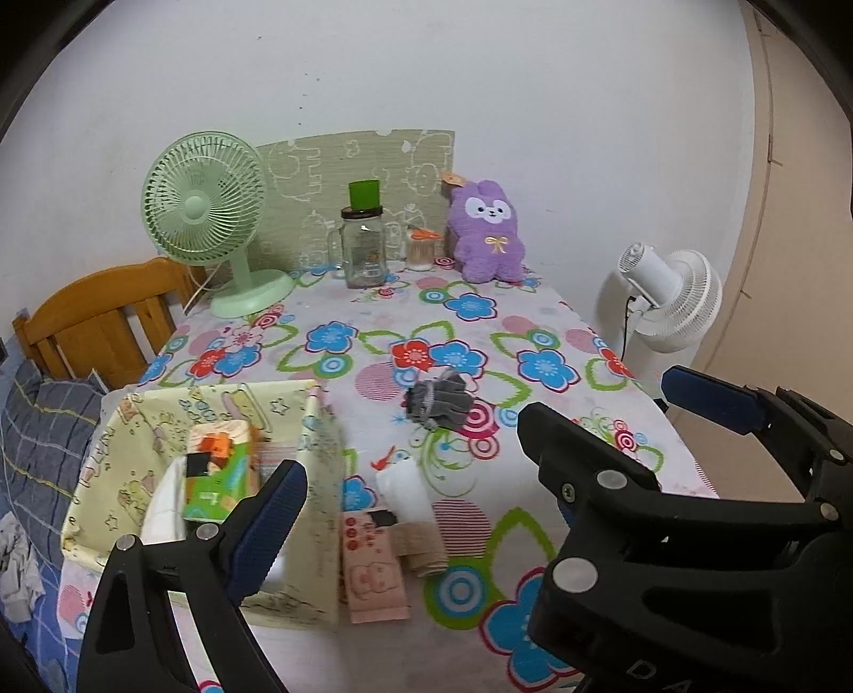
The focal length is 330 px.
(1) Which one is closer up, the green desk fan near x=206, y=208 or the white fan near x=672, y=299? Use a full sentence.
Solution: In the comparison between the green desk fan near x=206, y=208 and the white fan near x=672, y=299, the closer to the camera is the green desk fan.
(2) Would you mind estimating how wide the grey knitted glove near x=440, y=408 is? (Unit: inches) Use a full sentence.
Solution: The grey knitted glove near x=440, y=408 is approximately 2.3 in in width.
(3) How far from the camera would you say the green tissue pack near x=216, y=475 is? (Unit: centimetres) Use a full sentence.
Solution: From the lens, the green tissue pack near x=216, y=475 is about 18.0 cm away.
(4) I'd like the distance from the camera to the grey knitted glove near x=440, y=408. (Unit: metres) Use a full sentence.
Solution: The estimated depth of the grey knitted glove near x=440, y=408 from the camera is 0.302 m.
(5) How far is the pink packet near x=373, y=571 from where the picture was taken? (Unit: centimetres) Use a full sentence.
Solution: Seen from the camera, the pink packet near x=373, y=571 lies at a depth of 19.9 cm.
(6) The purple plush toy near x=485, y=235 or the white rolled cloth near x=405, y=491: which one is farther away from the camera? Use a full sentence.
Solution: Comparing the white rolled cloth near x=405, y=491 and the purple plush toy near x=485, y=235, the more distant object is the purple plush toy.
